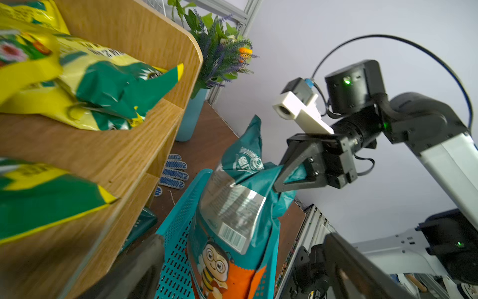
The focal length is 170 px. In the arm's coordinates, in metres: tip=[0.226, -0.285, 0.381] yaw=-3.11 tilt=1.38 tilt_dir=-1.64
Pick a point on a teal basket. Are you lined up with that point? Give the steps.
Teal basket: at (175, 287)
Spot straight below the gripper: (209, 268)
Error right in the image ~ 0.038 m, ignoring height (the point only appears left of the landing spot because of the viewpoint)
Error up in the image ~ 0.052 m, ignoring height (the point only appears below the landing spot because of the viewpoint)
Image right, in the arm's axes = (cos(yaw), sin(yaw)) = (cos(-3.11), sin(-3.11)) = (-1.000, -0.032)
Image up, in the arm's axes = (-sin(yaw), cos(yaw)) = (0.032, -1.000)
Move = error right * image right + error up * image up = 0.038 * (-1.000, -0.032) + 0.052 * (0.032, -1.000) = (-0.036, -0.053) m
Target = tip + move = (0.226, -0.285) + (-0.036, -0.053) = (0.190, -0.338) m
Distance to move = sqrt((-0.036)**2 + (-0.053)**2) = 0.064 m
Lined up (within 0.02 m)? 0.064 >= 0.02, so no
